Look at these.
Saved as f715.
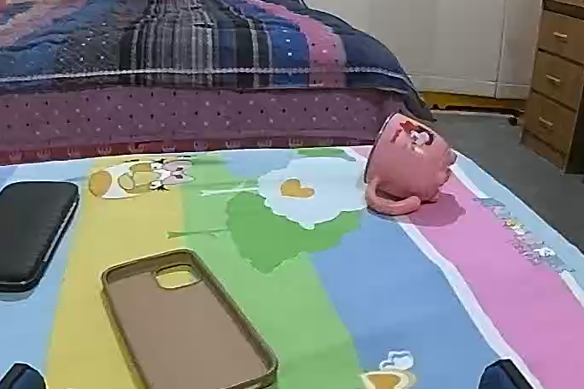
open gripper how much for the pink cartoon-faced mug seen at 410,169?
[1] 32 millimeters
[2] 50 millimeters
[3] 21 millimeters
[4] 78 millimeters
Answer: 4
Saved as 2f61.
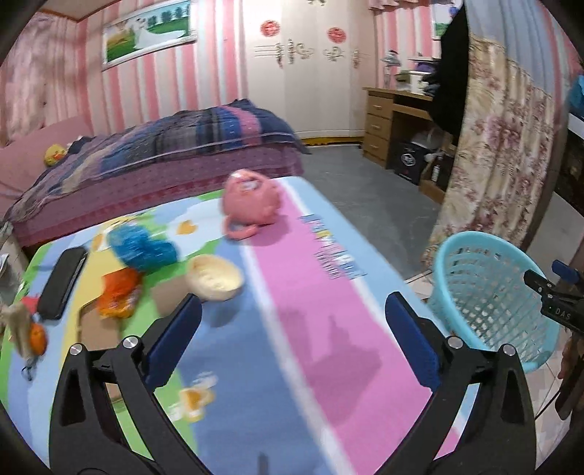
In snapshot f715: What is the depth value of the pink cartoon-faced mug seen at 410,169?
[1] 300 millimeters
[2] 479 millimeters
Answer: 2
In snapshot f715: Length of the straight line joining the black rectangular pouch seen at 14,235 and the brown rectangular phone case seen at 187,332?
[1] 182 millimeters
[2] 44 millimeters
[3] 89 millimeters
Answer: 1
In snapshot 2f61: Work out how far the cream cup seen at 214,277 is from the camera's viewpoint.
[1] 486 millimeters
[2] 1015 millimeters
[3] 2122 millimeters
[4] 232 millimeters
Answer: 4
